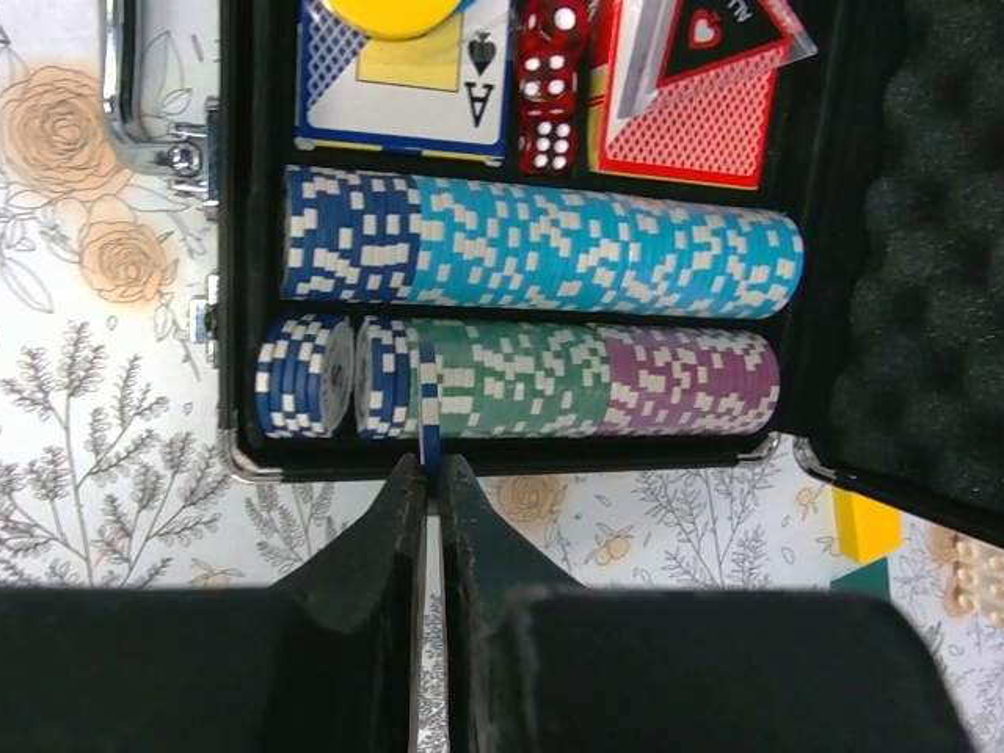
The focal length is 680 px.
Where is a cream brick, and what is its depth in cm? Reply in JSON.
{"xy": [995, 582], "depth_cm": 33.2}
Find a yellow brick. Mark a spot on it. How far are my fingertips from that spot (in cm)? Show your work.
Where the fingertips would meet: pixel (432, 467), depth ≈ 14.9 cm
Yellow brick: pixel (866, 526), depth ≈ 31.3 cm
Forward = object depth − fingertip depth = 31.3 − 14.9 = 16.4 cm
Right of the fingertips ≈ 20.1 cm
Down from the fingertips ≈ 4.8 cm
Total distance = √(forward² + right² + down²) = √(16.4² + 20.1² + 4.8²) = 26.4 cm
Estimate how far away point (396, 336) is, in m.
0.207
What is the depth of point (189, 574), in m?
0.249
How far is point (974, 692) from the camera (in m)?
0.378
